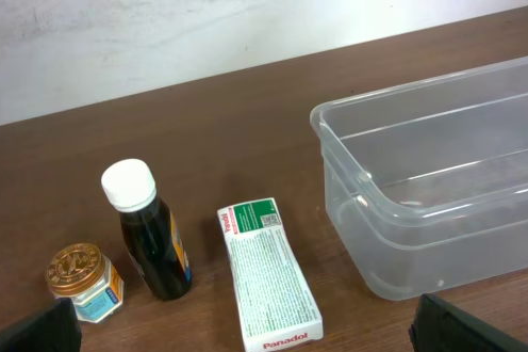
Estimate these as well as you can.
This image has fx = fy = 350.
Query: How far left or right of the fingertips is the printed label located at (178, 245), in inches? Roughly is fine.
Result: Left by 2 inches
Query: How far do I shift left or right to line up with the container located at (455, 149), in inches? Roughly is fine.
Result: Right by 8 inches
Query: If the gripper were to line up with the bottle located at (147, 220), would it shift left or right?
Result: Left
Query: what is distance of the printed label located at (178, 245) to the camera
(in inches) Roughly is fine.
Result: 10 inches
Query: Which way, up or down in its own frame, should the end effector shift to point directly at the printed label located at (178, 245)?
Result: Down
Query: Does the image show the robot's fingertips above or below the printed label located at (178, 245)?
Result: Below
